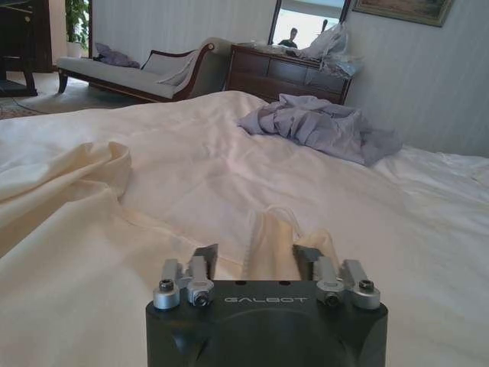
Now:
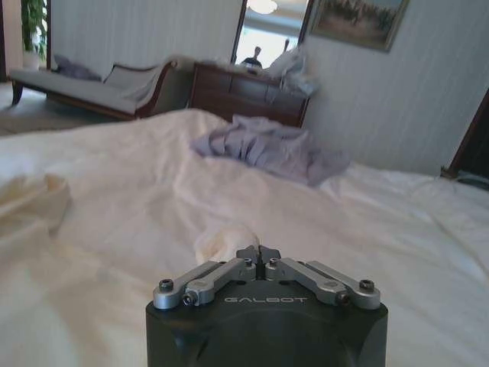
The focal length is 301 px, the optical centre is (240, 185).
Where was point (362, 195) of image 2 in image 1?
[422, 176]
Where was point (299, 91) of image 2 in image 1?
[341, 71]
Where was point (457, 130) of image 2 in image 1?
out of view
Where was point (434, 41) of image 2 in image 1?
out of view
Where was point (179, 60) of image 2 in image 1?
[216, 43]
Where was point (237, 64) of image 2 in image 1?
[274, 46]
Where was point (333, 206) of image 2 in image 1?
[394, 185]
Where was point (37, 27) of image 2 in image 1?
[79, 18]
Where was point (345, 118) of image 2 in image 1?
[389, 101]
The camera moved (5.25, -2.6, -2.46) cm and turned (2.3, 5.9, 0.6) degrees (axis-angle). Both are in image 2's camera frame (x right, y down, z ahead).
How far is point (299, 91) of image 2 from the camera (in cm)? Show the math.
Match in image 1: (341, 71)
Lens distortion: small
Corrected for the turn = (341, 71) rotated by (-2.3, -5.9, -0.6) degrees = (305, 87)
Disparity in x = 305 − 299 = 6 px, too small to triangulate
Depth ≈ 271.3 cm
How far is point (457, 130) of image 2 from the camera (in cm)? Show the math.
Match in image 1: out of view, so can't triangulate
Depth ≈ 292.1 cm
